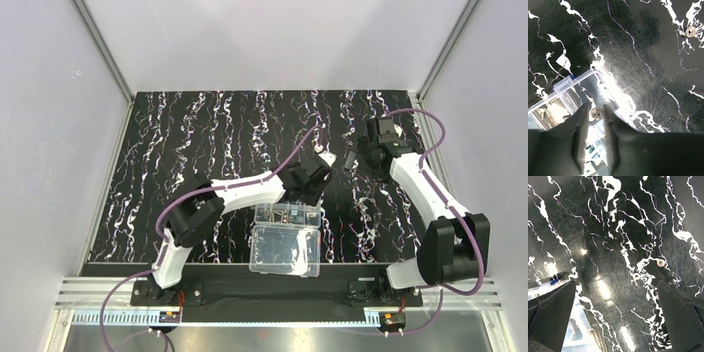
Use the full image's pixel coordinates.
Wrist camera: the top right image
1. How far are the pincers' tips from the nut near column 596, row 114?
44 mm
